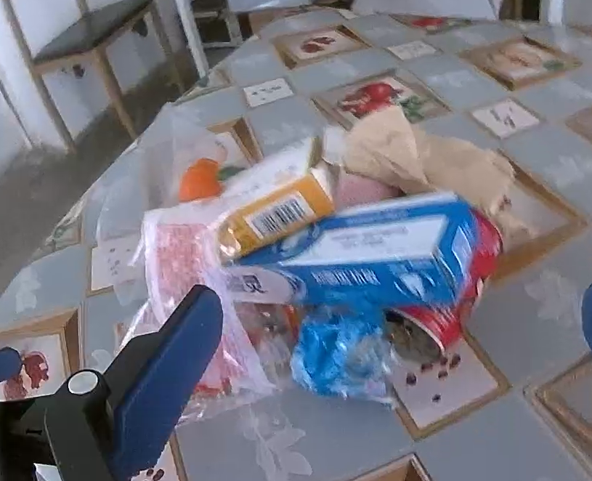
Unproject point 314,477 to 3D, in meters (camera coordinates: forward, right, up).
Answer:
(0.243, 0.004, -0.142)

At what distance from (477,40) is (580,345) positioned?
1.603ft

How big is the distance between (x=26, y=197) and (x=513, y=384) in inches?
67.10

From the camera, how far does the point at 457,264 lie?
0.204m

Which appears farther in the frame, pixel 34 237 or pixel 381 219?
pixel 34 237

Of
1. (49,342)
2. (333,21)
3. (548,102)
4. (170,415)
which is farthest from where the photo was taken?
(333,21)

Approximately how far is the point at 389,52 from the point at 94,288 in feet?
1.576

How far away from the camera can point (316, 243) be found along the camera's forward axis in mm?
257

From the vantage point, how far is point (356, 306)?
9.18 inches

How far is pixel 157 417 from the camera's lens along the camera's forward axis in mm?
84

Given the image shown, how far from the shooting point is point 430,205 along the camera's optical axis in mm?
221

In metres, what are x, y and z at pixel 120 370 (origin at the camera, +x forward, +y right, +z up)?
(0.084, -0.036, -0.027)

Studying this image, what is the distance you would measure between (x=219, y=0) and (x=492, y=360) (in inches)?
76.11

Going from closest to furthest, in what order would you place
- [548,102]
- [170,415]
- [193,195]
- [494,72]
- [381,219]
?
[170,415] < [381,219] < [193,195] < [548,102] < [494,72]

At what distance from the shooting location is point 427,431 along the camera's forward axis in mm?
245

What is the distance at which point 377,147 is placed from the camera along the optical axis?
35.9cm

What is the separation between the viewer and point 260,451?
26.2 centimetres

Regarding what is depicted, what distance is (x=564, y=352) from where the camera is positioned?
24.4 cm

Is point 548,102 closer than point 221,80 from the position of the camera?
Yes

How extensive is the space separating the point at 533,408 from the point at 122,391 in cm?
23.9

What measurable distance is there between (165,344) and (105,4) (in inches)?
74.11

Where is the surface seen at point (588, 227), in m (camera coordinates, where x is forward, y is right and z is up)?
(0.299, 0.228, 0.003)

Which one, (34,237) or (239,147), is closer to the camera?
(239,147)
